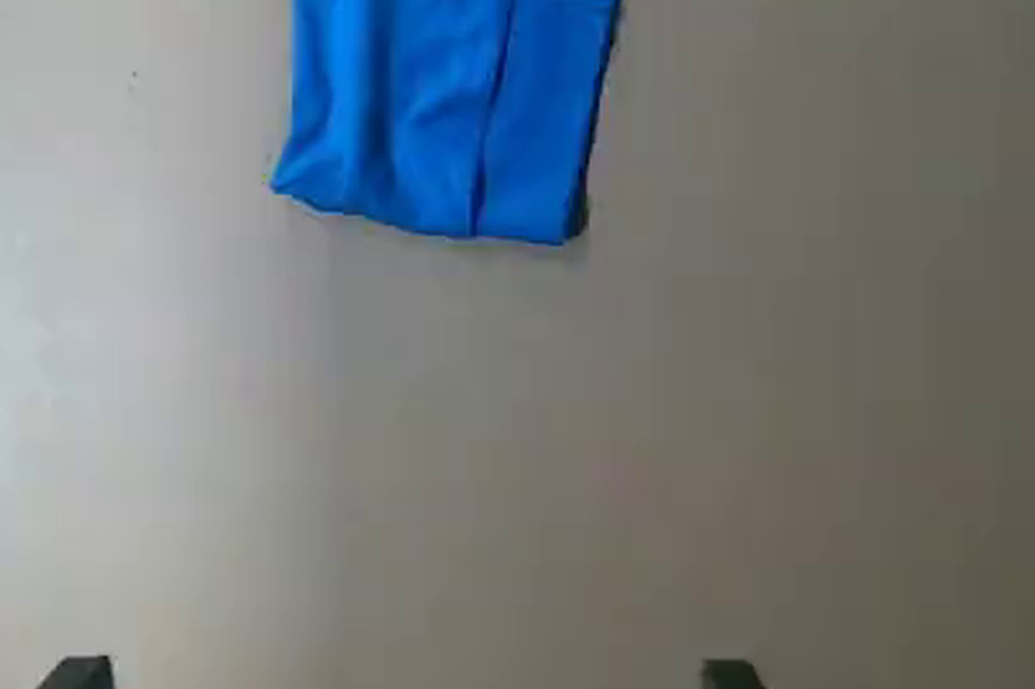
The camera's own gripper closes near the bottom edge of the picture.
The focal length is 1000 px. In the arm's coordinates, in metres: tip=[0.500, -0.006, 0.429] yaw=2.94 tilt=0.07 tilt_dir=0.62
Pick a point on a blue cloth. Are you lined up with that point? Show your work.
Blue cloth: pixel (447, 72)
Going straight down, the gripper lands at: (492, 293)
Gap right in the picture ~ -0.024 m
Gap up in the picture ~ 0.125 m
Picture right, in the arm's axes = (cos(yaw), sin(yaw)) = (cos(2.94), sin(2.94)) = (-0.980, 0.200)
Picture up, in the arm's axes = (-sin(yaw), cos(yaw)) = (-0.200, -0.980)
Move = gap right * picture right + gap up * picture up = -0.024 * (-0.980, 0.200) + 0.125 * (-0.200, -0.980) = (-0.001, -0.127) m
Goal = tip + move = (0.500, -0.006) + (-0.001, -0.127) = (0.499, -0.133) m
Length of the move = sqrt((-0.001)**2 + (-0.127)**2) = 0.127 m
Lined up (within 0.02 m)? 0.127 >= 0.02, so no
